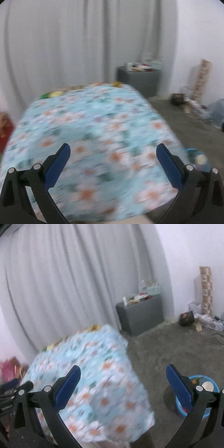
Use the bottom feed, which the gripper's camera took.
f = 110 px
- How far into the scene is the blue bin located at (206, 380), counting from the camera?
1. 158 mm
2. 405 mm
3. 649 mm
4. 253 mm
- 2
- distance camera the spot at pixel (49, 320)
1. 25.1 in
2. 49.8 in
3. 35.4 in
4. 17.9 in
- 2
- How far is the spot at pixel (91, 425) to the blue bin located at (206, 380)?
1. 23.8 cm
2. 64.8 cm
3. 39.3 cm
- 2
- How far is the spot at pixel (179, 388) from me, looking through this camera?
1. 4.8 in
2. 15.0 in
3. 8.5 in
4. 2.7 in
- 4
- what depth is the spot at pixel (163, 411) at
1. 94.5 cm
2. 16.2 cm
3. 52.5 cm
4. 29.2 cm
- 3
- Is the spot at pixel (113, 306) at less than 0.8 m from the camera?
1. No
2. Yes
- 1
